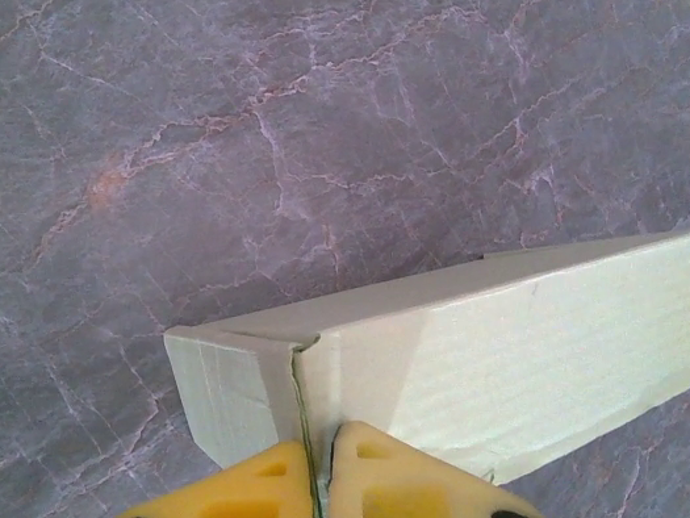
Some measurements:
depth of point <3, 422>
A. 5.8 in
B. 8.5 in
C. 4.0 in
A

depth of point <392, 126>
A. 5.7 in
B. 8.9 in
B

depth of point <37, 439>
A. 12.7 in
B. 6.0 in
B

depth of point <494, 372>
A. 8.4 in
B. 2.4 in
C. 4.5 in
C

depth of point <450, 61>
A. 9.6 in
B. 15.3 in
A

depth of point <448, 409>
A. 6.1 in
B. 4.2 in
B

